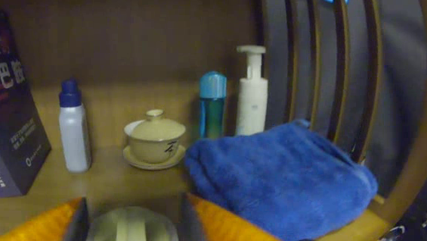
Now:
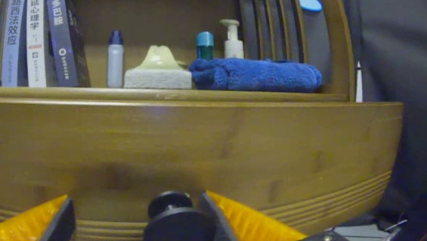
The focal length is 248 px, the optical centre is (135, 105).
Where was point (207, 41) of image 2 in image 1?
[216, 90]
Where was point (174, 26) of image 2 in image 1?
[163, 48]
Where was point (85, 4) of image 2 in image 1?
[20, 25]
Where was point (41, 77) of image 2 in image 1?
out of view
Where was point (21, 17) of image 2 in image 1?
out of view
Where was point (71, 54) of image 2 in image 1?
out of view
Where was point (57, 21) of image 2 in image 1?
out of view
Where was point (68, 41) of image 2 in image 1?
out of view
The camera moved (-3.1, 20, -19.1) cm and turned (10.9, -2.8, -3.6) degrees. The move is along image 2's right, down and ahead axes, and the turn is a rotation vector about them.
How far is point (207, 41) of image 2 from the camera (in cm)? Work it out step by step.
Match in image 1: (216, 90)
Lens distortion: too large to triangulate
Depth by eye ≈ 49.2 cm
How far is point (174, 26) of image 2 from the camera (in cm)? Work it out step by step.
Match in image 1: (163, 48)
Lens distortion: too large to triangulate
Depth by eye ≈ 59.0 cm
